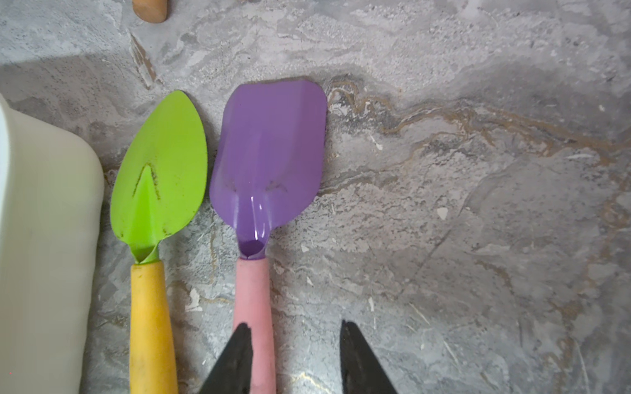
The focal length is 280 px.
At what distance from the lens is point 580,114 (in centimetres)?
14.3

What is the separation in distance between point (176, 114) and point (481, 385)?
22.3 cm

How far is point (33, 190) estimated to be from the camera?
13.6 cm

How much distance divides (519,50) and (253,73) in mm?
154

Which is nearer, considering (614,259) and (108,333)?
(614,259)

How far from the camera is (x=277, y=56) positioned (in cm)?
18.0

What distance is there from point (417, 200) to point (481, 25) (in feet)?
0.32

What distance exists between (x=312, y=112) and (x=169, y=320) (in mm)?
153

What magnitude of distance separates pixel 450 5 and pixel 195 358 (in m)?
0.25

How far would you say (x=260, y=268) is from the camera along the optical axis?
14.2 cm

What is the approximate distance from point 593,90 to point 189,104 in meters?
0.23

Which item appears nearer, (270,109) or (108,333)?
(270,109)

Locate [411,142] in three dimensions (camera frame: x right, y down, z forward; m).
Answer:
(0.053, -0.029, 0.158)

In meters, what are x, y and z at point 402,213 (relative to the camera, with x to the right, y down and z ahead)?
(0.047, 0.008, 0.156)

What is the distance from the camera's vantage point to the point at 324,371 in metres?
0.16

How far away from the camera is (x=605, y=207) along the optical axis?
13.9cm

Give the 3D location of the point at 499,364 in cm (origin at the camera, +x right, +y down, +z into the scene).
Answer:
(8.7, 7.4, 14.2)

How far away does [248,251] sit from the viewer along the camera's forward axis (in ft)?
0.48

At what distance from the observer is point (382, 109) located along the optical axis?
163 mm

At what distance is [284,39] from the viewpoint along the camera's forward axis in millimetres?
179

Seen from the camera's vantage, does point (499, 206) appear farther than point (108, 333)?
No
